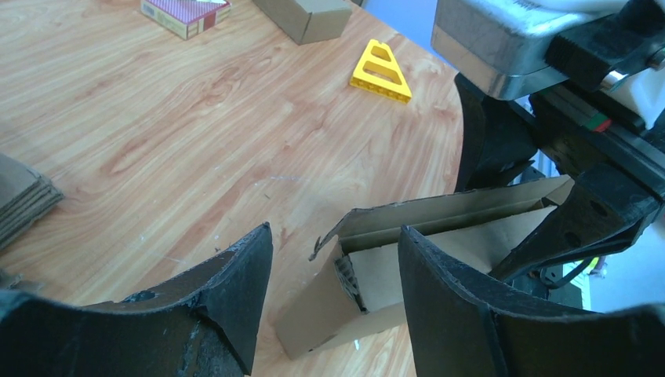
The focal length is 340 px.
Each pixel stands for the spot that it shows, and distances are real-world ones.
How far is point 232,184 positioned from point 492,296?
0.289 m

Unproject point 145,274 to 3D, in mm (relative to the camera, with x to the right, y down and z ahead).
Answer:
(-147, 63, 256)

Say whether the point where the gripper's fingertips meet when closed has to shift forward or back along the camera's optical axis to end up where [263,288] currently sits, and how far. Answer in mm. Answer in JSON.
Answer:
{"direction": "back", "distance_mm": 22}

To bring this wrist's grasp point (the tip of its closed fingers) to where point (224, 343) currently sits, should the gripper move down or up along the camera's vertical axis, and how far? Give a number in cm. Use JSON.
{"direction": "down", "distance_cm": 2.0}

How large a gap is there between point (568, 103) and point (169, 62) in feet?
1.308

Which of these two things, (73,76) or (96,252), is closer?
(96,252)

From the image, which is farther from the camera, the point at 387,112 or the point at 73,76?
the point at 387,112

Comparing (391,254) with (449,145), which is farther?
(449,145)

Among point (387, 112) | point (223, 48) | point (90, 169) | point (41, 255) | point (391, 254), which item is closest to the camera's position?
point (391, 254)

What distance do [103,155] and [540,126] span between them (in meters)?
0.334

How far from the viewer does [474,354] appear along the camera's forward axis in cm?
6.8

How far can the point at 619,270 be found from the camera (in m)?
0.474

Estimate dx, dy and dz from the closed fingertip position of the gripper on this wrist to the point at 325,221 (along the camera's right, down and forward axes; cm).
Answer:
(-1.2, 1.2, 19.4)

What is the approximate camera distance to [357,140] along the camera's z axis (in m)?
0.430

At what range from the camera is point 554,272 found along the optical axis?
1.333 feet

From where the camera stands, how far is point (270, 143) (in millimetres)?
375

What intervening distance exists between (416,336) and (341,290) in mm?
63

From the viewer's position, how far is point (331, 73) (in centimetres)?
49.1

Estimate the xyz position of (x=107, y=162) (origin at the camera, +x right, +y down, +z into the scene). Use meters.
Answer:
(-0.203, -0.026, 0.294)

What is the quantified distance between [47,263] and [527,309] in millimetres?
298

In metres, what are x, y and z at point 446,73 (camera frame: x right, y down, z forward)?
(0.199, -0.218, 0.624)

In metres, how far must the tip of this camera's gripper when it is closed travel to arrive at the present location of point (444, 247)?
0.080

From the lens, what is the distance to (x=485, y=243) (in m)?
0.210

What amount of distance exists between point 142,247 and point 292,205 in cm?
13.5

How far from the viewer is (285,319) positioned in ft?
0.797

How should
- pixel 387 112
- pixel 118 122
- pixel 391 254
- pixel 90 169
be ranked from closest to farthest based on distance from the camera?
pixel 391 254 < pixel 90 169 < pixel 118 122 < pixel 387 112

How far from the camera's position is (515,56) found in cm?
8.8
